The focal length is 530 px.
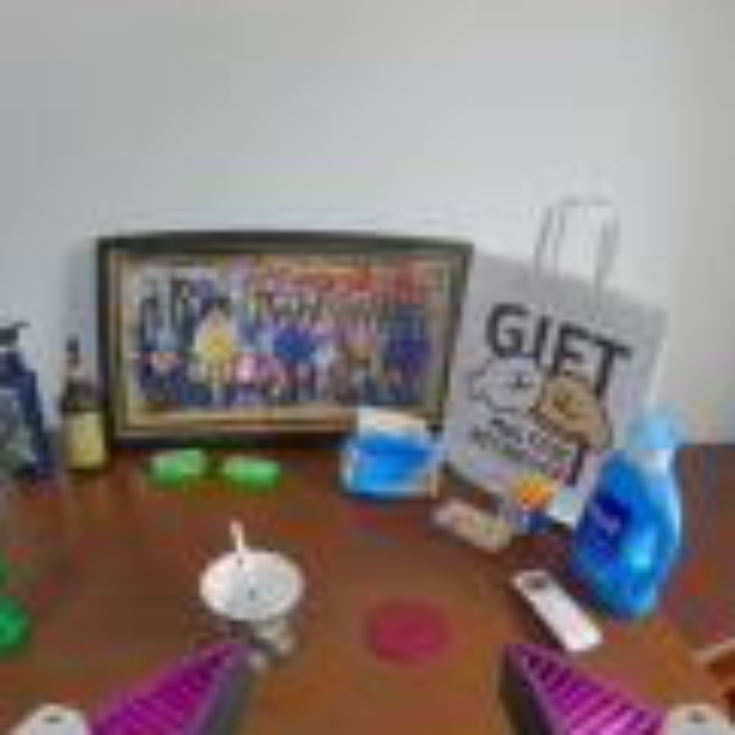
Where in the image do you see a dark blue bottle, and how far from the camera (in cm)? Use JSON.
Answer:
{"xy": [21, 403], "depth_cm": 66.9}

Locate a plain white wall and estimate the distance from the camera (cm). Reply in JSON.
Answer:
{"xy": [367, 15], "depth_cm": 74.6}

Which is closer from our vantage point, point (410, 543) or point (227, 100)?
point (410, 543)

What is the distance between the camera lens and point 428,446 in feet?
2.51

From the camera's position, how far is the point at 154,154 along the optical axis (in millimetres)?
764

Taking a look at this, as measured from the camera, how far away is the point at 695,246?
1029 millimetres

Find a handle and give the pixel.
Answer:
[604, 239]

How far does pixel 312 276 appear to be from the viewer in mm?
858

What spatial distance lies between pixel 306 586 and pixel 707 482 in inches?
37.93

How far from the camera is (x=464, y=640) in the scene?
513 millimetres

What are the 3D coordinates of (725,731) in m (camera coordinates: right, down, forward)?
(0.074, 0.071, 0.069)

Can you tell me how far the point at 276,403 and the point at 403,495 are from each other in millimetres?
265

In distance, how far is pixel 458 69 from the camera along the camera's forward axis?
31.91 inches

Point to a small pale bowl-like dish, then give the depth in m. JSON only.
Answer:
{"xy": [252, 580], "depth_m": 0.489}

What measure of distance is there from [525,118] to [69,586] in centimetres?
101.6

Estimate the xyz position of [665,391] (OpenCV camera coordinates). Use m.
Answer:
(0.725, 0.036, 1.156)

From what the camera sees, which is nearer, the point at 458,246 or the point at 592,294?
the point at 592,294

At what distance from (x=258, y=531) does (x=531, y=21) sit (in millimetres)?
981

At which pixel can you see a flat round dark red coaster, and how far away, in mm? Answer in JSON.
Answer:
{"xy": [403, 634], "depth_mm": 514}

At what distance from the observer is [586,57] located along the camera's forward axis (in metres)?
0.83

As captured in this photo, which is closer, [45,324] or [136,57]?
[136,57]

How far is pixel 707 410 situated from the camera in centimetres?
121.6
